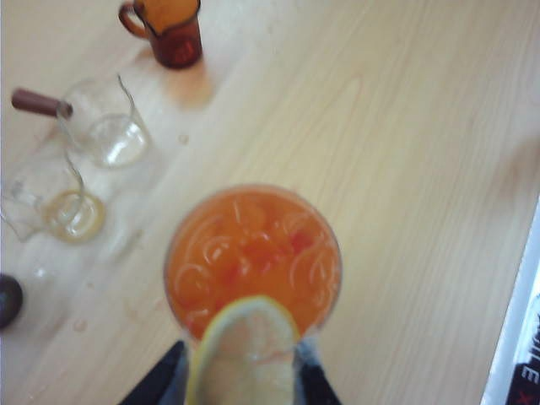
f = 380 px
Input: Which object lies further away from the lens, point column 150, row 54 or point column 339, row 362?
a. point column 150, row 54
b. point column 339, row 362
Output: a.
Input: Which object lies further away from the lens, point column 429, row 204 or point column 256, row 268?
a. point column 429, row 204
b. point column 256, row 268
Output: a.
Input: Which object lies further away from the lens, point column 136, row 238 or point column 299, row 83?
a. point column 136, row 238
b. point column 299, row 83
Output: b.
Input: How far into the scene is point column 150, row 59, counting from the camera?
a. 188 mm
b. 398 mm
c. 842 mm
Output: b.
